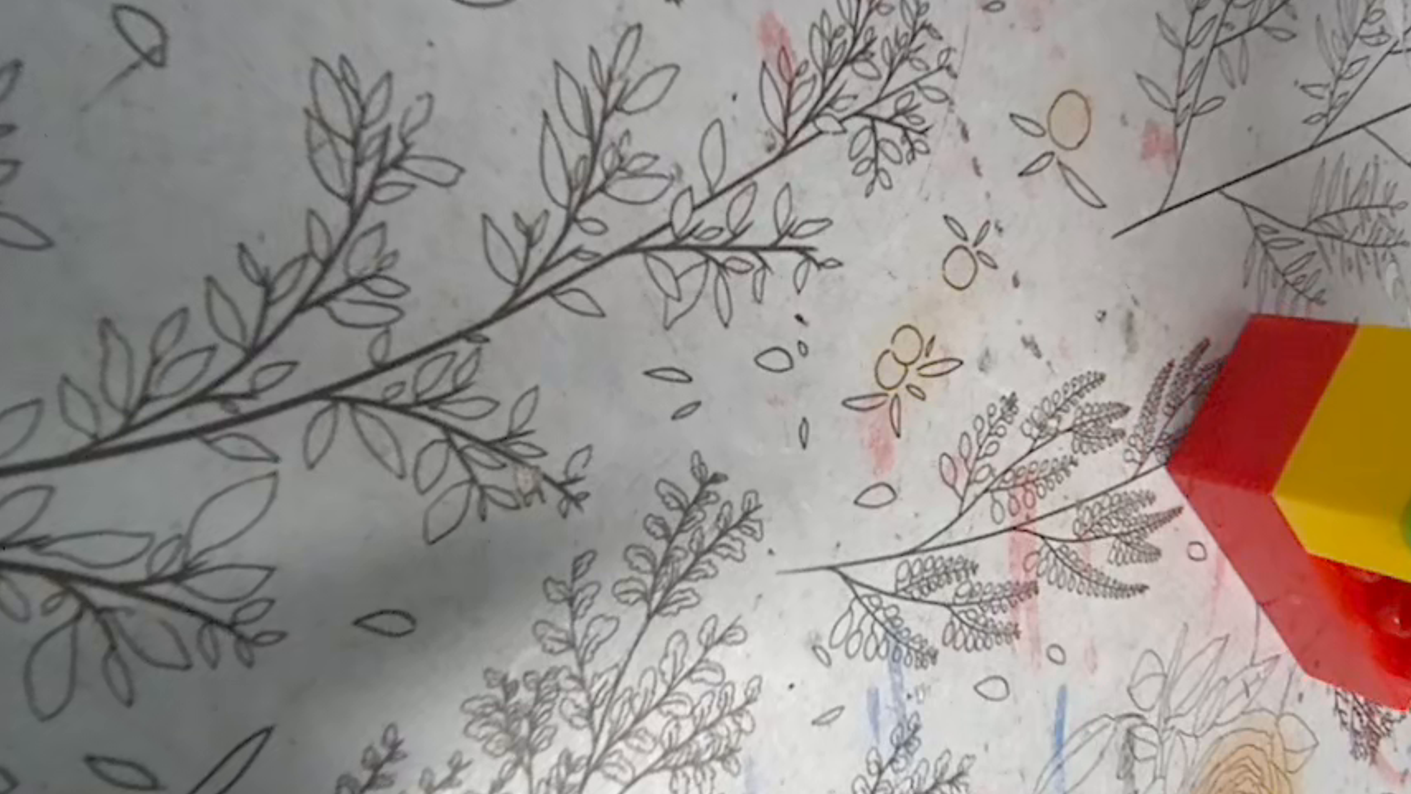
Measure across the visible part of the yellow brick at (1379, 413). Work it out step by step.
True size ≈ 3.3 cm
Edge pixels: (1342, 561), (1401, 331)
Apparent size = sqrt((1401 - 1342)^2 + (561 - 331)^2) = 237 px
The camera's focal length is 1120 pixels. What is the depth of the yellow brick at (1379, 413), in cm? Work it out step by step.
Distance = focal length * true size / apparent size = 1120 * 3.3 / 237 = 15.6 cm
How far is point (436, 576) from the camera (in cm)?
11.3
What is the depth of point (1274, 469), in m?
0.167
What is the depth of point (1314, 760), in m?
0.216
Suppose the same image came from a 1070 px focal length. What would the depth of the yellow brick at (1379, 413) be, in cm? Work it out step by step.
Distance = focal length * true size / apparent size = 1070 * 3.3 / 237 = 14.9 cm
